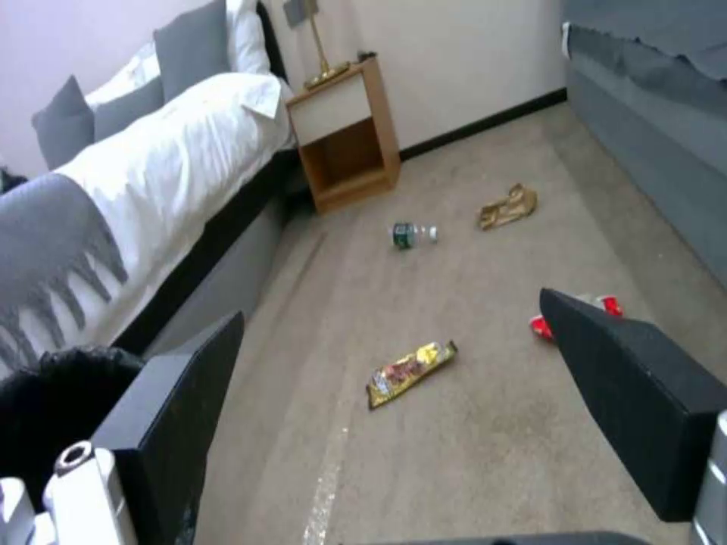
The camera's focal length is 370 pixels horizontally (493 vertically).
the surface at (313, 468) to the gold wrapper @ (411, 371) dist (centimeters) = 25.0
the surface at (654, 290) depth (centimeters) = 73.6
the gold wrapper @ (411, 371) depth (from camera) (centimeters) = 80.9
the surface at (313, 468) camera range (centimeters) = 73.6
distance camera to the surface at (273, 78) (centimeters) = 147.2
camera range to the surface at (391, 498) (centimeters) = 62.5
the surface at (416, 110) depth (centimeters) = 192.3
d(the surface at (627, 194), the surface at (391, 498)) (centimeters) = 88.6
